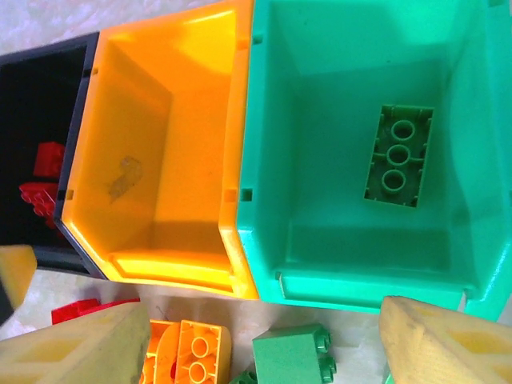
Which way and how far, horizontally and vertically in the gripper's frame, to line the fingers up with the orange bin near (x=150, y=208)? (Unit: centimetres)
left: 9 cm / down: 5 cm
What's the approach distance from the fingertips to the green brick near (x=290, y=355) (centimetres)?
around 5 cm
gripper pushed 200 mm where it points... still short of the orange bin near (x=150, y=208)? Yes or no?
no
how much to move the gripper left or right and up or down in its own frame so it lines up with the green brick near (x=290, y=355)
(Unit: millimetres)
right: 17 mm / down: 88 mm
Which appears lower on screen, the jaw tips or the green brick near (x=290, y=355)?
the green brick near (x=290, y=355)
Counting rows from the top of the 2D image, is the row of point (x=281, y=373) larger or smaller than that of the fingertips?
larger
